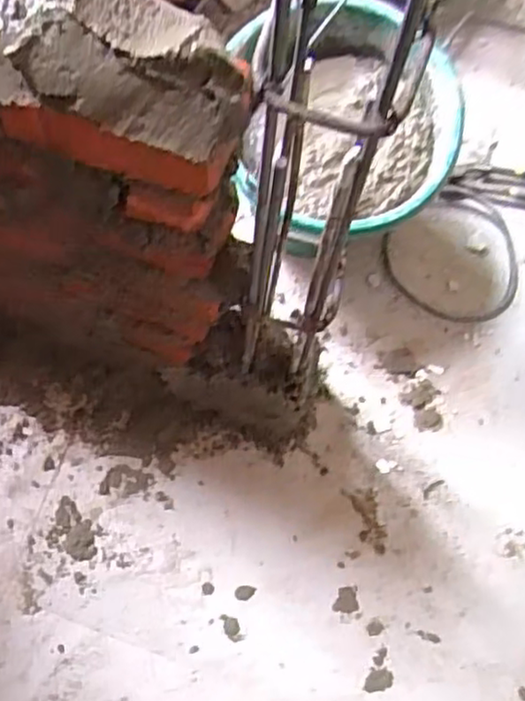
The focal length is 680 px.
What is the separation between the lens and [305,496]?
810 mm

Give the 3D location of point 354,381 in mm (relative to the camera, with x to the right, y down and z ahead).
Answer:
(113, 43, 870)

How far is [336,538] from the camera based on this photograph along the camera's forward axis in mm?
788

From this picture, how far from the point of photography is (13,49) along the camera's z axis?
44.6 centimetres

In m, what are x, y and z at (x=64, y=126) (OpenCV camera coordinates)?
(-0.131, -0.141, 0.474)

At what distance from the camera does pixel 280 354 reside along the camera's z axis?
28.95 inches

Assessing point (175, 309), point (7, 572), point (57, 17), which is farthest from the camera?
point (7, 572)

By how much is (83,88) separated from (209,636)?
56.2cm

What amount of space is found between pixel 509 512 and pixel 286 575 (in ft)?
0.90

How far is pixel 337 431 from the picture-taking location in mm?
842

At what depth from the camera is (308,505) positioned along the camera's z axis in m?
0.81

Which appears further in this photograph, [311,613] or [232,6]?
[232,6]

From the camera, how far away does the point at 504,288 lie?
935 mm

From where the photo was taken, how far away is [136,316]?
2.343ft

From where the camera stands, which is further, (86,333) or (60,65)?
(86,333)

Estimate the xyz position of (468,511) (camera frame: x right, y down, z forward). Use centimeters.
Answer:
(24.4, 19.4, 81.2)

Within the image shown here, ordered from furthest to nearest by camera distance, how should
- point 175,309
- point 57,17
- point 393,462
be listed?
1. point 393,462
2. point 175,309
3. point 57,17

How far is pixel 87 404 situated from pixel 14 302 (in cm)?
15.0

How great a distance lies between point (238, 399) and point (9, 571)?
338 mm

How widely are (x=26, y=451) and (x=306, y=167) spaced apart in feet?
1.51

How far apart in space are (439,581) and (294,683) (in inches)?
8.16

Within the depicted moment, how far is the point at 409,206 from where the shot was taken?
2.573ft

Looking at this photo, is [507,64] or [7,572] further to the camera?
[507,64]
